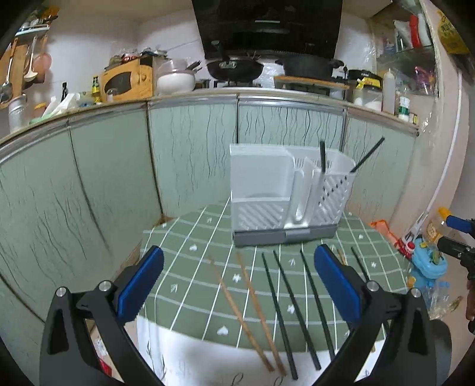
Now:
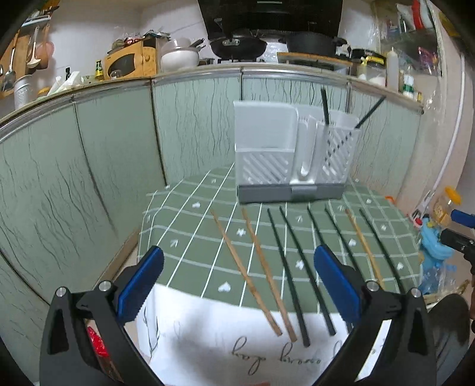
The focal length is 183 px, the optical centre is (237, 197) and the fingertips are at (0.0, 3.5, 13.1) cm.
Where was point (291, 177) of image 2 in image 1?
[285, 221]
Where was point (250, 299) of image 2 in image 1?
[245, 341]
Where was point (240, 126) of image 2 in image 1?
[236, 174]
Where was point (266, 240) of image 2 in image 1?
[260, 286]
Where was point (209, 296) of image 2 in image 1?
[209, 339]
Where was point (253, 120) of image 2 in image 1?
[249, 168]
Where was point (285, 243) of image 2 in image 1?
[278, 289]
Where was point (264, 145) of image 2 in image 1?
[260, 192]
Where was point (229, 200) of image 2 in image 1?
[225, 242]
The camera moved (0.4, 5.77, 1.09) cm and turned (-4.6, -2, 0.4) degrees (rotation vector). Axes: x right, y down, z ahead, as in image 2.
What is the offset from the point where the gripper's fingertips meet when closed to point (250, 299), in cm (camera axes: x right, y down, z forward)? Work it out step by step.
Match in image 1: (245, 341)
Lens distortion: too large to triangulate
Depth ≈ 19.8 cm
Right of the camera ≈ 1.5 cm
Down from the camera ≈ 12.4 cm
From the fingertips = (right, down, depth) - fingertips = (1.5, 12.4, 19.8) - (0.0, 3.5, 13.1) = (1.5, 8.9, 6.7) cm
Between the fingers? no
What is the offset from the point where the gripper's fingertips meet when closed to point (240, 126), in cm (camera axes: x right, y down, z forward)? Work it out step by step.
Match in image 1: (236, 174)
Lens distortion: too large to triangulate
Depth ≈ 29.6 cm
Right of the camera ≈ 0.4 cm
Down from the camera ≈ -12.1 cm
From the fingertips = (right, down, depth) - fingertips = (0.4, -12.1, 29.6) - (0.0, 3.5, 13.1) = (0.4, -15.6, 16.5) cm
Between the fingers? no
